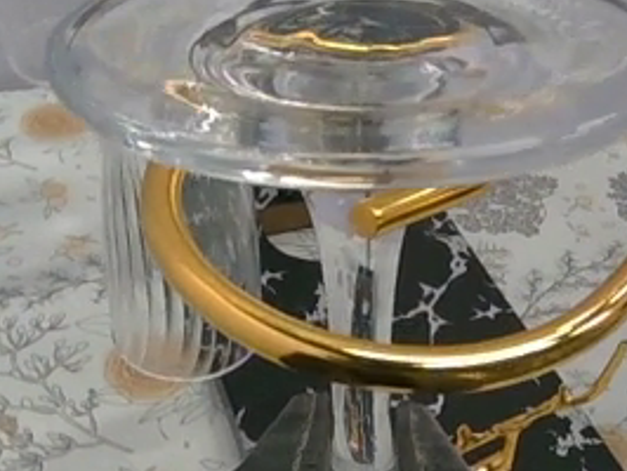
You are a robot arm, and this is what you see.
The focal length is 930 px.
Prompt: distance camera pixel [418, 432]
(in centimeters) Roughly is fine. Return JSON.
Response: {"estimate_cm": 12}

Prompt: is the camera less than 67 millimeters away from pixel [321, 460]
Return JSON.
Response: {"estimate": false}

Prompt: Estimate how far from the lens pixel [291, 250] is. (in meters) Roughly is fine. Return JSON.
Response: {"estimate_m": 0.45}

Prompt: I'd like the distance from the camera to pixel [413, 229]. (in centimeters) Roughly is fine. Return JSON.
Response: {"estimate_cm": 46}

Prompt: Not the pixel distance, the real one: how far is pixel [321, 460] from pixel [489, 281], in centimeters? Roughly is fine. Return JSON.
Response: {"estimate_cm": 33}

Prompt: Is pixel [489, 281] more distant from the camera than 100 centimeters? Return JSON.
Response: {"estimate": false}

